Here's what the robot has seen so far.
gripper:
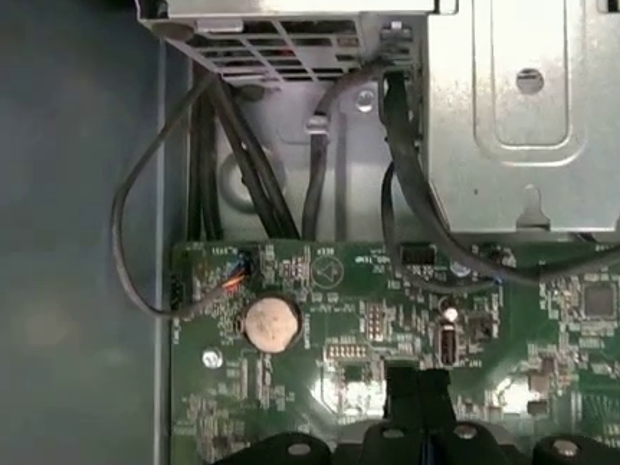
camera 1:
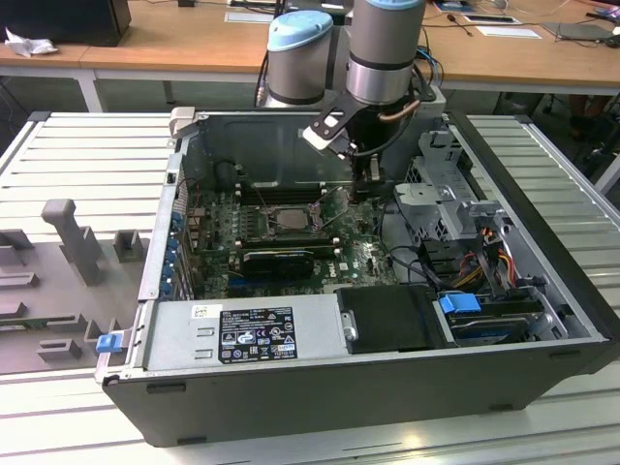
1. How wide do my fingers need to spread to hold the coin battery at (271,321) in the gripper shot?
2.1 cm
